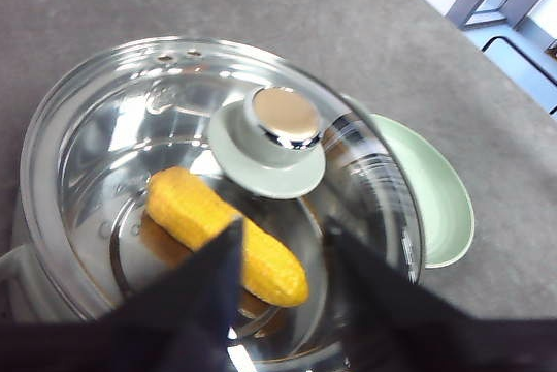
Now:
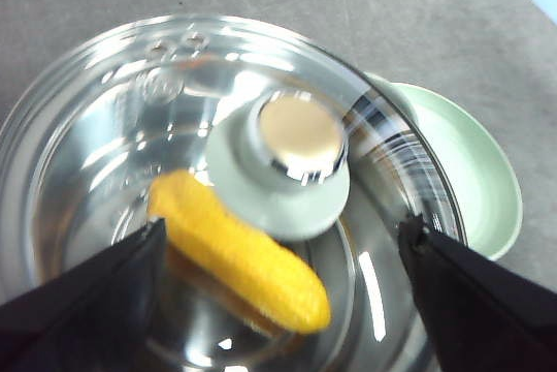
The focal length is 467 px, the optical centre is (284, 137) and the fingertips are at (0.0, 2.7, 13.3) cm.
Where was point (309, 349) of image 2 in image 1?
[290, 324]
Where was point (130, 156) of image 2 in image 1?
[135, 155]
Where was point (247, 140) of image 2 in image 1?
[243, 118]
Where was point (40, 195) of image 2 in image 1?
[65, 170]
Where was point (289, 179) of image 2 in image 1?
[279, 145]
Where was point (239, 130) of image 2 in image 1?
[236, 115]
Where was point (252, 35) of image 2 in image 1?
[241, 58]
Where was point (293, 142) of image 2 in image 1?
[280, 120]
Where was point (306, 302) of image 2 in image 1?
[288, 278]
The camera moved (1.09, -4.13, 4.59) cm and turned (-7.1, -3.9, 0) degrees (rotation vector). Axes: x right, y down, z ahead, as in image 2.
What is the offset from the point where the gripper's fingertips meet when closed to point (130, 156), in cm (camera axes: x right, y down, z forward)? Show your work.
Same point in image 1: (135, 155)
Lens distortion: small
With the camera's turn undone = (135, 155) rotated by (7.1, 3.9, 0) degrees = (169, 97)
Parallax in y = 97 - 156 = -59 px
Pixels from centre = 97 - 137 = -40 px
Depth = (focal length × move down - pixels from centre × move ahead) / parallax = (467 × (-4.13) - (-40) × 4.59) / (-59) = (-1928.71 - (-183.6)) / (-59) = -1745.11 / (-59) = 29.6 cm
Right of the camera = (x - centre x) × depth / focal length = (130 - 284) × 29.6 / 467 = -9.8 cm
Down from the camera = (y - centre y) × depth / focal length = (156 - 137) × 29.6 / 467 = 1.2 cm
From the fingertips = (right, down, depth) - fingertips = (-9.8, 1.2, 29.6) - (0.0, 2.7, 13.3) = (-9.8, -1.5, 16.3) cm
Between the fingers? no
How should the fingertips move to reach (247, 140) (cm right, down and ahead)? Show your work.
Same point in image 1: (243, 118)
Lens distortion: small
With the camera's turn undone = (243, 118) rotated by (7.1, 3.9, 0) degrees = (275, 60)
Parallax in y = 60 - 140 = -80 px
Pixels from centre = 60 - 137 = -77 px
Depth = (focal length × move down - pixels from centre × move ahead) / parallax = (467 × (-4.13) - (-77) × 4.59) / (-80) = (-1928.71 - (-353.43)) / (-80) = -1575.28 / (-80) = 19.7 cm
Right of the camera = (x - centre x) × depth / focal length = (247 - 284) × 19.7 / 467 = -1.6 cm
Down from the camera = (y - centre y) × depth / focal length = (140 - 137) × 19.7 / 467 = 0.1 cm
From the fingertips = (right, down, depth) - fingertips = (-1.6, 0.1, 19.7) - (0.0, 2.7, 13.3) = (-1.6, -2.6, 6.4) cm
Between the fingers? no
